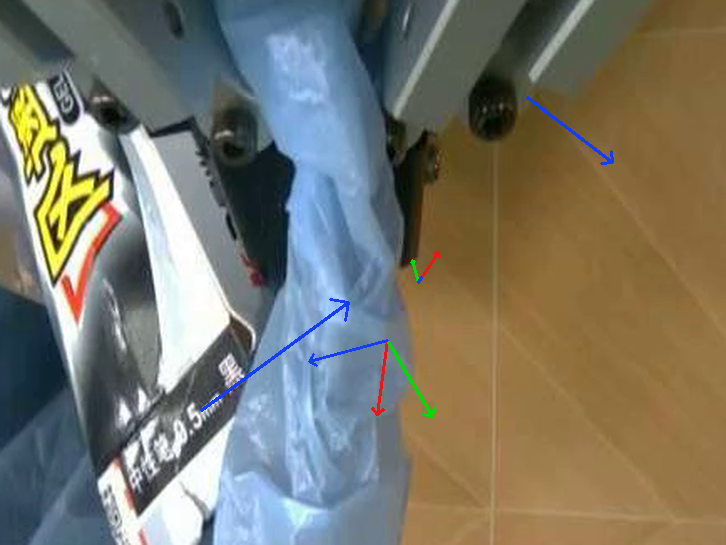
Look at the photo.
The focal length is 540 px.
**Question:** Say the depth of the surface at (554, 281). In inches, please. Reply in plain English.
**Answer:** The depth of the surface at (554, 281) is 20 in.

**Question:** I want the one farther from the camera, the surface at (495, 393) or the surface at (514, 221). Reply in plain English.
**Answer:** Of the surface at (495, 393) and the surface at (514, 221), the camera is farther from the surface at (495, 393).

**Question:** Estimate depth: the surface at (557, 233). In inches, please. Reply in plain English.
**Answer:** The surface at (557, 233) is at a depth of 19 in.

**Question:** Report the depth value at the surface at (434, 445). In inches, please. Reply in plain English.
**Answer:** The depth of the surface at (434, 445) is 24 in.

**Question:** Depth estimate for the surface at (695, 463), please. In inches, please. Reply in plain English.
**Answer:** The surface at (695, 463) sits 22 in from the camera.

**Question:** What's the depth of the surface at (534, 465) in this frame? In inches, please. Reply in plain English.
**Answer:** The picture puts the surface at (534, 465) at a depth of 23 in.

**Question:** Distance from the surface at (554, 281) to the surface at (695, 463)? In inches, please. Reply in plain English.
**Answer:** As the crow flies, the surface at (695, 463) to the surface at (554, 281) is 9 in.

